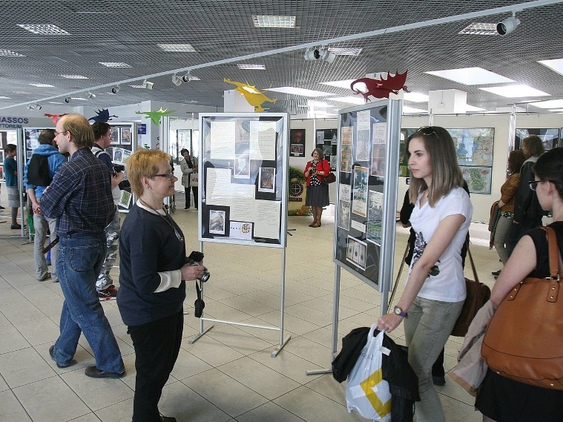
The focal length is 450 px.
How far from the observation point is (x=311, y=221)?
9.87 m

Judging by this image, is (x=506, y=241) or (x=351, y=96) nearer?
(x=506, y=241)

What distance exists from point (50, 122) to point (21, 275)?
12.3 metres

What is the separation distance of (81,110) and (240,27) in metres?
15.6

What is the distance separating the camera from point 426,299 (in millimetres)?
1956

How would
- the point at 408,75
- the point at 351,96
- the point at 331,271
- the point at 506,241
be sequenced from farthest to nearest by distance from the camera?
1. the point at 351,96
2. the point at 408,75
3. the point at 331,271
4. the point at 506,241

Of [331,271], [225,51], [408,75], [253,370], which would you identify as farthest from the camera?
[408,75]

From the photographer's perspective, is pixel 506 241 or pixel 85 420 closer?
pixel 85 420

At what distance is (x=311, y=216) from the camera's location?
1053 cm

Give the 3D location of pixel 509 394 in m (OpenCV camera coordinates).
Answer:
(0.84, 0.68, 1.66)

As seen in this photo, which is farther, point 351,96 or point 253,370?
point 351,96

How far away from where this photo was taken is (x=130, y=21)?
6064 mm

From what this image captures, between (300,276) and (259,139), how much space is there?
261cm

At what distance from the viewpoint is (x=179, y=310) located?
221cm

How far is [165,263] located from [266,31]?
510 cm

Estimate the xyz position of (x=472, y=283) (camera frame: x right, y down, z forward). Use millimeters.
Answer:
(862, 329, 2041)

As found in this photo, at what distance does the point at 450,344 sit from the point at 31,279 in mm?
4487

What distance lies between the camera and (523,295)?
160 centimetres

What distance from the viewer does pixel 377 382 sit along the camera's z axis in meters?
1.90

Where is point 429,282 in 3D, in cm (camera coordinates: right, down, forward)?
(64, 31, 194)

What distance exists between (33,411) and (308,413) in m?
1.56

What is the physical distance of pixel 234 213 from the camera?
3.47m

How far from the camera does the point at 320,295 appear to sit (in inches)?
189
